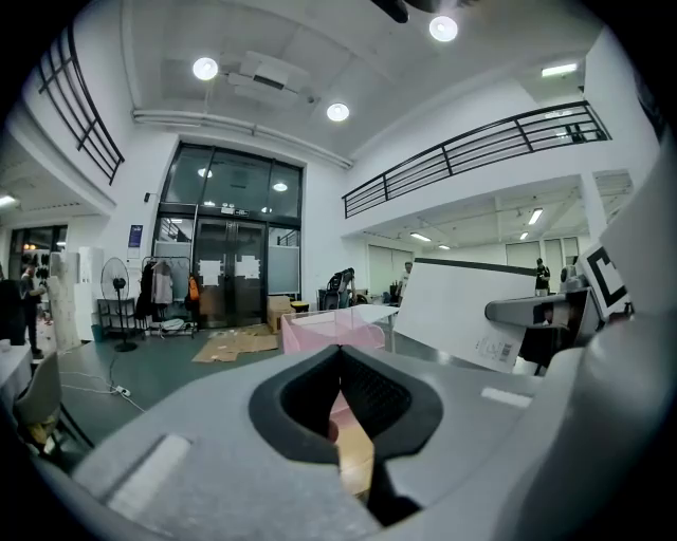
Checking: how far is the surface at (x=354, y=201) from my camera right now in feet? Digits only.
14.2
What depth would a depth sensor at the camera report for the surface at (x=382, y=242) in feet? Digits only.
18.2
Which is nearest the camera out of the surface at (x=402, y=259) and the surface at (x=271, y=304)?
surface at (x=271, y=304)
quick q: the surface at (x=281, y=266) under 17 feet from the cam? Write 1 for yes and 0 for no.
1
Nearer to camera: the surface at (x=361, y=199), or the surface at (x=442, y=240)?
surface at (x=361, y=199)
